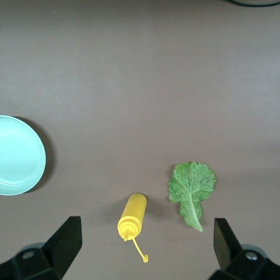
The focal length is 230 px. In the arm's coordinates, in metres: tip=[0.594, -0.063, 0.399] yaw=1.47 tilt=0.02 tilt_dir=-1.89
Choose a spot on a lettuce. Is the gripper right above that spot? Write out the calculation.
Lettuce: pixel (190, 185)
Going straight down, the gripper lands at: (161, 147)
Gap right in the picture ≈ 0.071 m
Gap up in the picture ≈ -0.094 m
Picture right, in the arm's axes = (cos(yaw), sin(yaw)) = (cos(1.47), sin(1.47)) = (0.101, 0.995)
Picture up, in the arm's axes = (-sin(yaw), cos(yaw)) = (-0.995, 0.101)
Move = gap right × picture right + gap up × picture up = 0.071 × (0.101, 0.995) + (-0.094) × (-0.995, 0.101) = (0.101, 0.061) m
New position = tip + move = (0.594, -0.063) + (0.101, 0.061) = (0.695, -0.002) m
Length of the move = √(0.101² + 0.061²) = 0.118 m
Lined up (within 0.02 m)? 0.118 ≥ 0.02, so no
